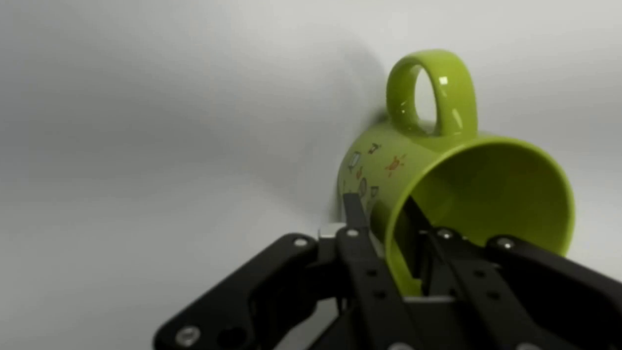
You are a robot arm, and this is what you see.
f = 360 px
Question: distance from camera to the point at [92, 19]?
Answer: 18.8 centimeters

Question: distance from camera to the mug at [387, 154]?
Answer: 17.6 centimeters

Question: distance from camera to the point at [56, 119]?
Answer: 19.8 centimeters

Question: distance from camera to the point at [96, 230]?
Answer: 21.7 centimeters

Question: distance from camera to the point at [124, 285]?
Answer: 22.8 centimeters

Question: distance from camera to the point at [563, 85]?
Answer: 23.7 centimeters

